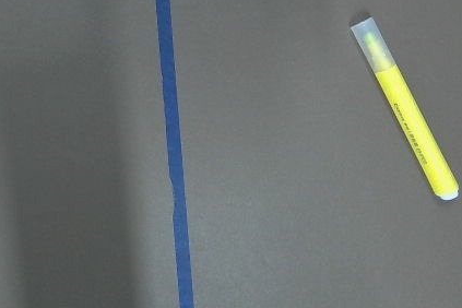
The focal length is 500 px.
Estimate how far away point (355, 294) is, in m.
0.357
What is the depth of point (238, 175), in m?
0.359
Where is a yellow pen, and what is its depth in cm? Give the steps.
Location: (367, 35)
Opposite edges: (361, 22), (451, 199)
Apparent size = sqrt((451 - 361)^2 + (199 - 22)^2) = 199 px
Physical size: about 13.5 cm
Depth = focal length * physical size / apparent size = 500 * 13.5 / 199 = 33.9 cm
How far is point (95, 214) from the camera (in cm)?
36.5
